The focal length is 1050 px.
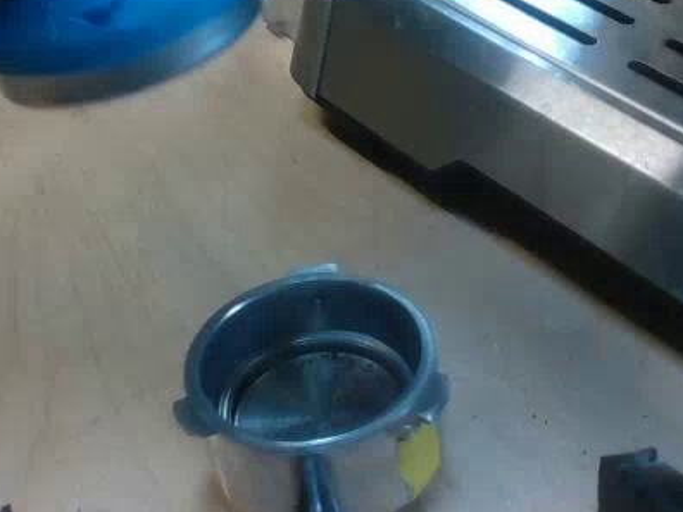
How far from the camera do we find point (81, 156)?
368mm

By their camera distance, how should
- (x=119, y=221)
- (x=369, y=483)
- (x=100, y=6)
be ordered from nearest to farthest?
(x=100, y=6) < (x=369, y=483) < (x=119, y=221)

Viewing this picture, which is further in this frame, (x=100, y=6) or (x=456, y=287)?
(x=456, y=287)

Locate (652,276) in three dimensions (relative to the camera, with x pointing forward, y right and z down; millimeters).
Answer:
(276, 80, 6)

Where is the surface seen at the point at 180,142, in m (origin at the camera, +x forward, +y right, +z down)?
(0.371, -0.057, -0.040)

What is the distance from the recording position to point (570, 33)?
0.31 meters

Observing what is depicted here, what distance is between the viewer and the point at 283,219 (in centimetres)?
33.9

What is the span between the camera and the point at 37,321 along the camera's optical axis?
1.015 feet

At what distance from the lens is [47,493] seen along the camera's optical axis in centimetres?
26.5

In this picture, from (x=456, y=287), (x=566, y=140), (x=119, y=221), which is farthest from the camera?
(x=119, y=221)

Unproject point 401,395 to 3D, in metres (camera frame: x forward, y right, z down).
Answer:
(0.255, 0.015, 0.034)

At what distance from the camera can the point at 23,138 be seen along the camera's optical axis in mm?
376

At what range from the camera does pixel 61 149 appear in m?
0.37

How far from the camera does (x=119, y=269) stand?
0.33m

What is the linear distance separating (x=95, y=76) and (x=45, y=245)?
0.18 meters

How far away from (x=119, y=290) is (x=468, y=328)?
4.15 inches

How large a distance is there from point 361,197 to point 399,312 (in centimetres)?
9.8

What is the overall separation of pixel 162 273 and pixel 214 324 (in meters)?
0.07

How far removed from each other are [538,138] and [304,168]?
3.72 inches

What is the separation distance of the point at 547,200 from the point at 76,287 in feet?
0.47

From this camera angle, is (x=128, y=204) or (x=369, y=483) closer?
(x=369, y=483)

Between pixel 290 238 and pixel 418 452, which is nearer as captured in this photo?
pixel 418 452

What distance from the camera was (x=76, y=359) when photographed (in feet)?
0.98
